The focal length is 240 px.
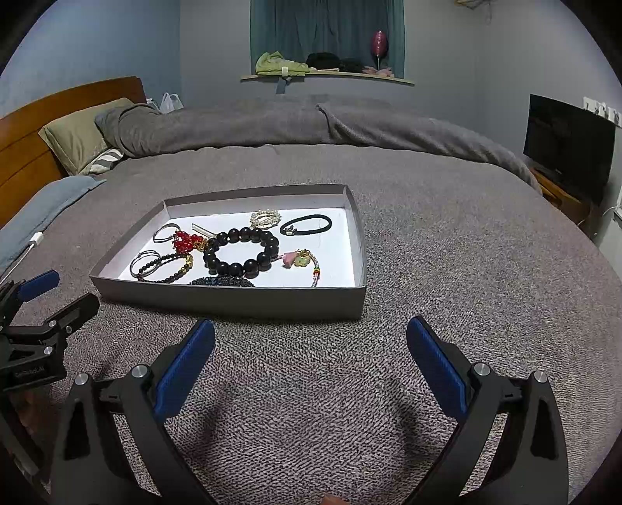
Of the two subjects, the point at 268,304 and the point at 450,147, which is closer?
the point at 268,304

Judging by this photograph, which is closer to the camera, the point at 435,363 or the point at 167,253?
the point at 435,363

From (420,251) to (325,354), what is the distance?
0.16 metres

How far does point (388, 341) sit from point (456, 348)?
0.09 metres

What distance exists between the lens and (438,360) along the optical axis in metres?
0.07

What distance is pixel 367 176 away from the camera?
0.44m

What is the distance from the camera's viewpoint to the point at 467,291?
0.629ft

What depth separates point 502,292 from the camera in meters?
0.18

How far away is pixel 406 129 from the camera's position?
0.61 meters

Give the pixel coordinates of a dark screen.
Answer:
(569, 145)

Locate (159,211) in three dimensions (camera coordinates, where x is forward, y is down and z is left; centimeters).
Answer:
(32.6, -7.1, 23.6)

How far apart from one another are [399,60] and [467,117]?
0.88 meters

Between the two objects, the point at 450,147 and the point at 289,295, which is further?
the point at 450,147

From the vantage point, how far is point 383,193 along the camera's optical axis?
1.229 feet

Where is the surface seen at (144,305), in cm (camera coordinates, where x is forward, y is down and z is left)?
(19.4, 5.0, 16.2)

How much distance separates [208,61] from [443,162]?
7.688 ft

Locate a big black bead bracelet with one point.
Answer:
(241, 253)

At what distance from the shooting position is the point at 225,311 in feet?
0.60

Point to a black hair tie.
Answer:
(305, 224)

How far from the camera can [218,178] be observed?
47.2 centimetres
